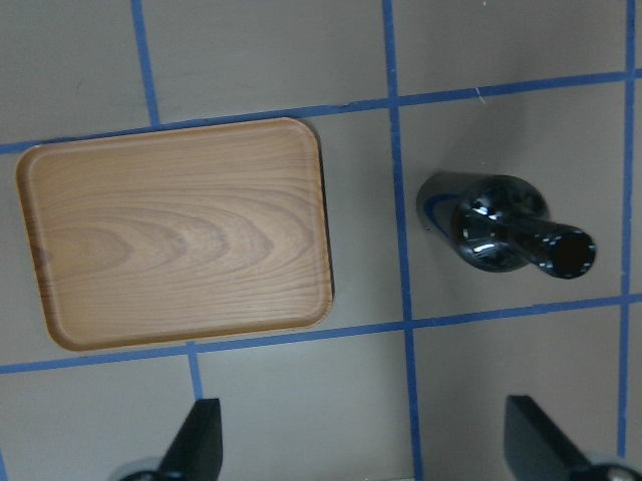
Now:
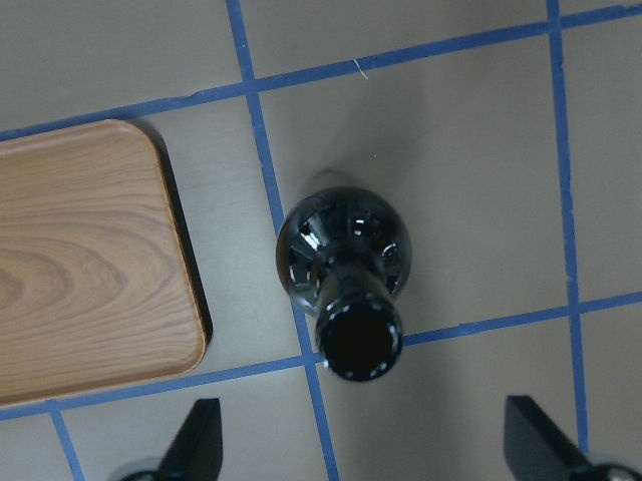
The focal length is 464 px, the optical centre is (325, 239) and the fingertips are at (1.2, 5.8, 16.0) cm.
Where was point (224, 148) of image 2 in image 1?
[366, 148]
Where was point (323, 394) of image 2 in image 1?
[416, 356]
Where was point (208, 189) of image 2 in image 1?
[348, 179]
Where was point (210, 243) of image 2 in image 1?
[342, 222]
